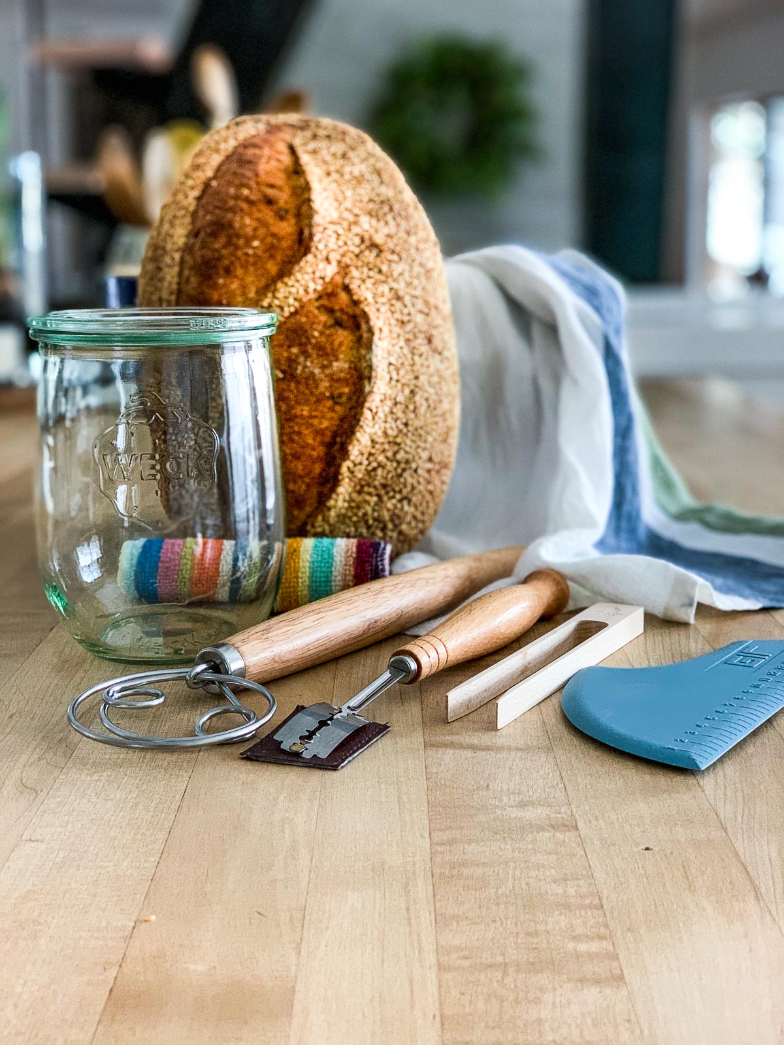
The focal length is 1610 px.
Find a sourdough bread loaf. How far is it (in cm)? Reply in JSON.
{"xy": [327, 309], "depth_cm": 76.8}
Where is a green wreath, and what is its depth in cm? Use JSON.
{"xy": [457, 116], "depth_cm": 425.8}
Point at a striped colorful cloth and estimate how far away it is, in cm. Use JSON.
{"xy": [245, 569], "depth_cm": 67.6}
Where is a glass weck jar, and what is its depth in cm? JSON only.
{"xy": [158, 478], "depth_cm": 64.9}
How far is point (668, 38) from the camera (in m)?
4.14
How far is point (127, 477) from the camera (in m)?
0.65
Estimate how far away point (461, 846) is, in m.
0.55
